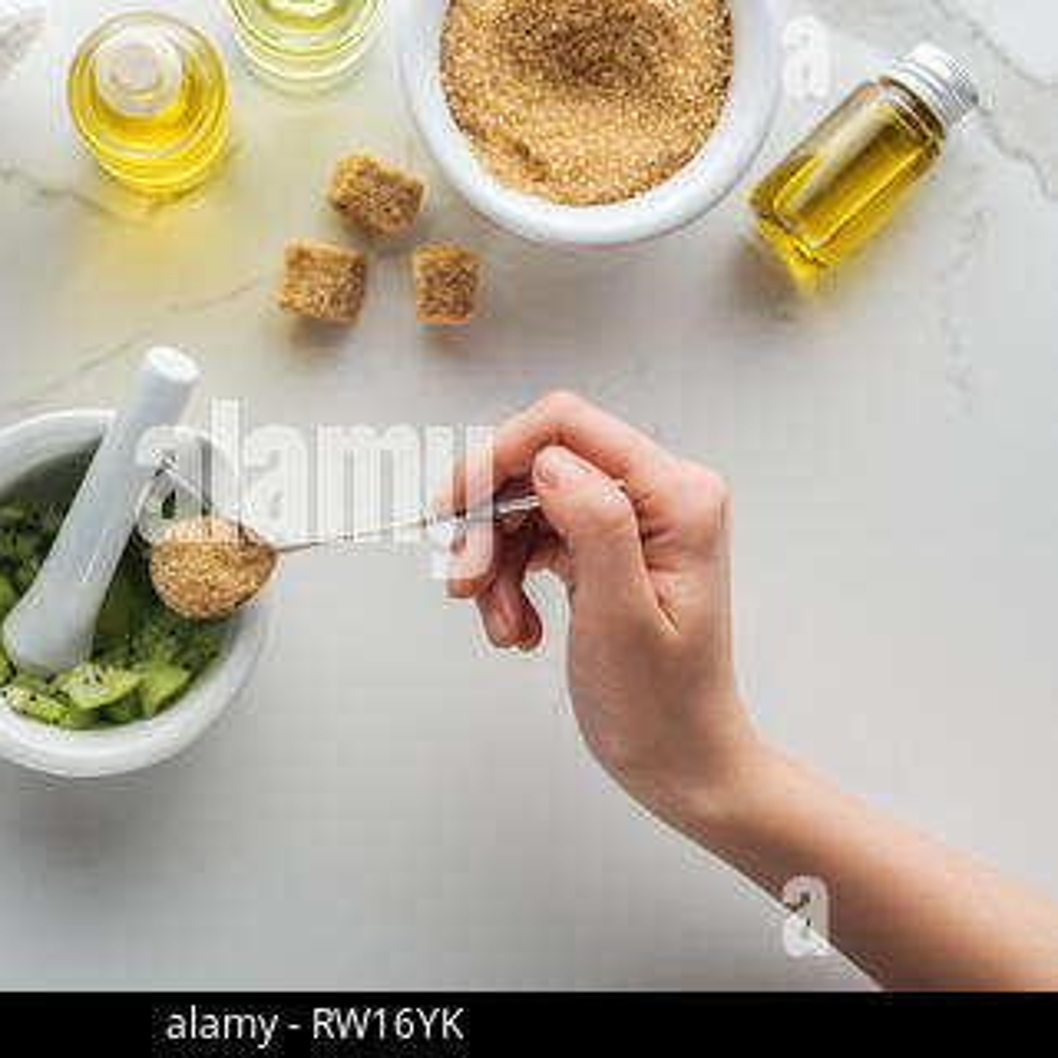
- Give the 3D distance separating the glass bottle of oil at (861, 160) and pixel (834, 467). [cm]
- Approximately 10.4 cm.
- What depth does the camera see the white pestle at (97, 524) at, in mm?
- Roughly 584 mm.
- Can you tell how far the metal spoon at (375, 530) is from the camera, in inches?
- 24.2 in or so.
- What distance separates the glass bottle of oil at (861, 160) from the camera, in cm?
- Roughly 65.0 cm.
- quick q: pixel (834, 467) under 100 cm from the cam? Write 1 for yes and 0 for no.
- 1
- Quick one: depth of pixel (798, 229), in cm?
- 65.7 cm or so.
